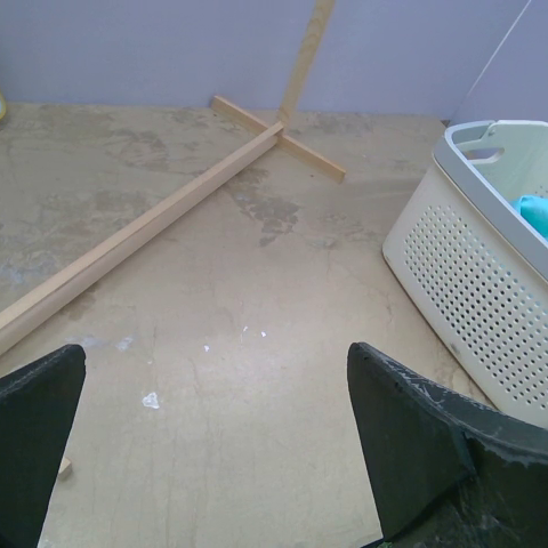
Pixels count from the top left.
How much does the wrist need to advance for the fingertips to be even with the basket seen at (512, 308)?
20.7 centimetres
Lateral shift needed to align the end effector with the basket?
right by 29.8 centimetres
